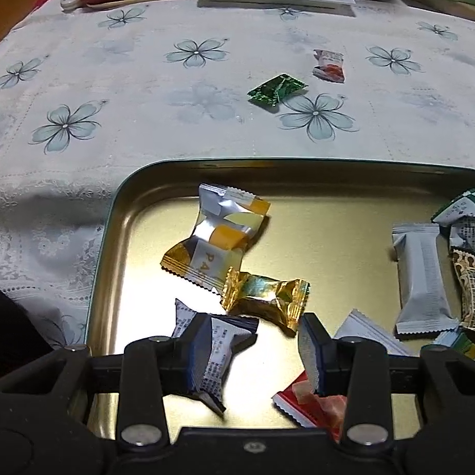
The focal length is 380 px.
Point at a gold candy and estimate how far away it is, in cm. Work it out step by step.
Pixel: (279, 302)
Edges: (224, 282), (303, 310)
Size in the image = sqrt((303 - 224)**2 + (310 - 282)**2) = 84 px
Physical size ~ 5.2 cm
Distance from the camera = focal length * physical size / size in the image = 380 * 5.2 / 84 = 23.5 cm
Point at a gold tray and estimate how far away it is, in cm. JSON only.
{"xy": [333, 214], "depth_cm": 28.9}
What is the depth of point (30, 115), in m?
0.367
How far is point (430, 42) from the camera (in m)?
0.499
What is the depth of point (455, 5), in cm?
57.8
